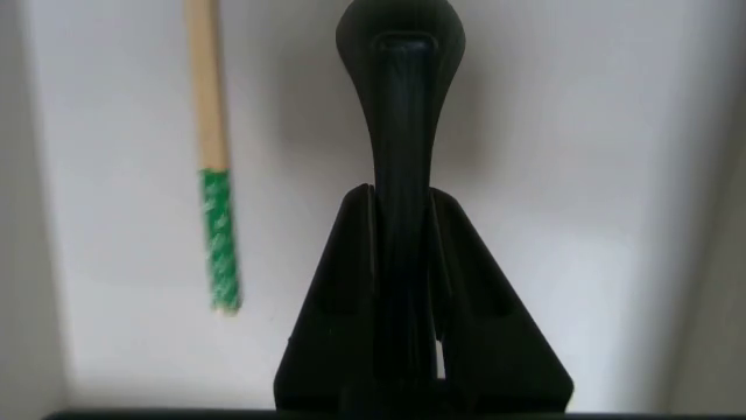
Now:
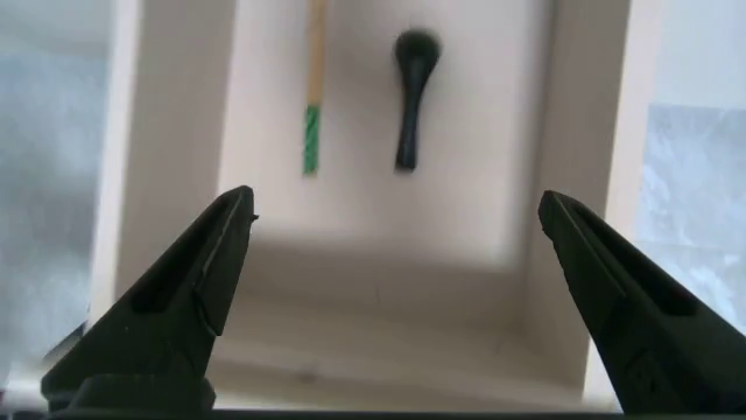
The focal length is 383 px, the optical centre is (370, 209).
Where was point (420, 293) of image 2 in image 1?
out of view
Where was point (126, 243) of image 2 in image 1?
out of view
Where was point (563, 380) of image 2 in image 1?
out of view
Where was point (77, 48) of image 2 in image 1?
out of view
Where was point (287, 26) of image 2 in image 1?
out of view
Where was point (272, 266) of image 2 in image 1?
out of view
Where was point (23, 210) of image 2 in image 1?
out of view
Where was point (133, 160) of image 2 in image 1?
out of view
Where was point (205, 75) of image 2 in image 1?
out of view
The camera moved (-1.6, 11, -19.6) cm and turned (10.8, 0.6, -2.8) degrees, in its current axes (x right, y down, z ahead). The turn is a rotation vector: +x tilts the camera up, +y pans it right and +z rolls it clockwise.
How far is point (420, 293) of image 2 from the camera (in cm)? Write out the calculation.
Match in image 1: out of view, so can't triangulate
Depth by eye: about 39.1 cm
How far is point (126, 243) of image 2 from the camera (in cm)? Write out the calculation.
Match in image 1: out of view, so can't triangulate
Depth by eye: about 27.5 cm
